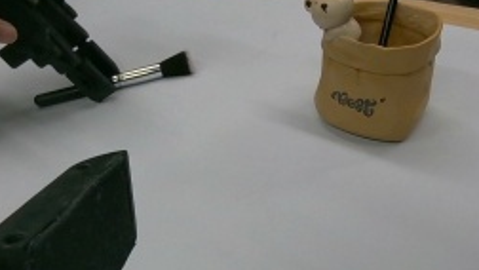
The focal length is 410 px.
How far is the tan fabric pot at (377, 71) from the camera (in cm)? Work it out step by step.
True size ≈ 7.2 cm
Opposite edges: (322, 58), (431, 79)
Size in the image = √((431 - 322)² + (79 - 58)²) = 111 px
Distance = focal length · true size / size in the image = 410 · 7.2 / 111 = 26.6 cm
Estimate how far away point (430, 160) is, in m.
0.28
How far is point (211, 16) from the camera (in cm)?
49.6
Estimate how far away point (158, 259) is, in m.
0.24
